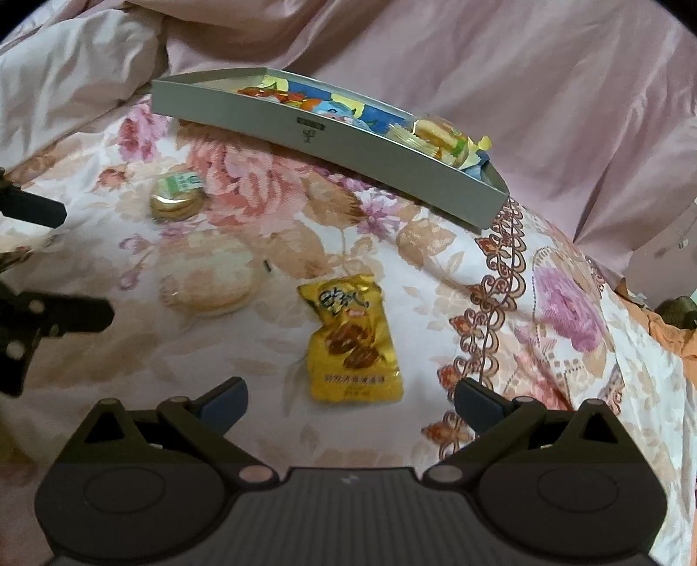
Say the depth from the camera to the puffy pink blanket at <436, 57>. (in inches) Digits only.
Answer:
16.0
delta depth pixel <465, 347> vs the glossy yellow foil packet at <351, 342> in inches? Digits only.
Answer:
1.3
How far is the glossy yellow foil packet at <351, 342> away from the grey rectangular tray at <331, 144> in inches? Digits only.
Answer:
6.0
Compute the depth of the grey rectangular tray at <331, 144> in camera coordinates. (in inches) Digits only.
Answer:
9.1
